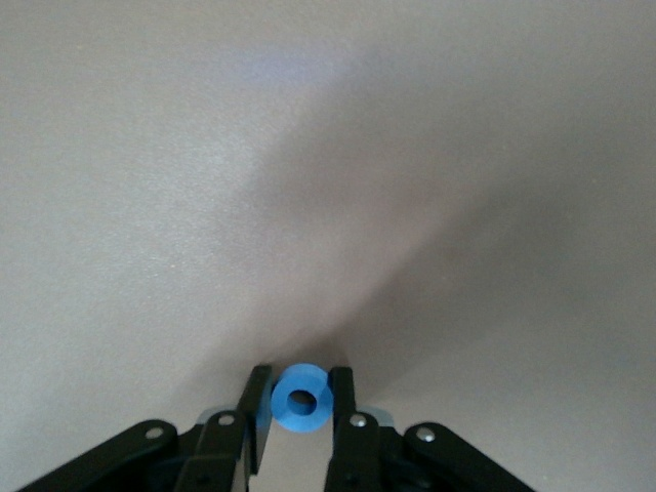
Query: How much distance separates the camera from the spot at pixel (481,284) (meters)? Digits only.
Result: 0.151
Query: If I'm looking through this camera, how far away is the spot at pixel (2,237) (meters)? Digits only.
Result: 0.151
Query: How far is the spot at pixel (50,59) from where the picture was taken (meters)? Digits only.
Result: 0.140
Query: Farther one, the spot at pixel (79,101) or the spot at pixel (205,466)?
Result: spot at pixel (79,101)
Query: What's the as-the-crow-flies distance from the spot at pixel (50,59) to the spot at pixel (2,237) (meters)? Digits only.
Result: 0.069
Query: When you look at this picture and think about how far things are from the camera, which would you say is nearer, the spot at pixel (395,461) or the spot at pixel (520,138)?
Result: spot at pixel (395,461)
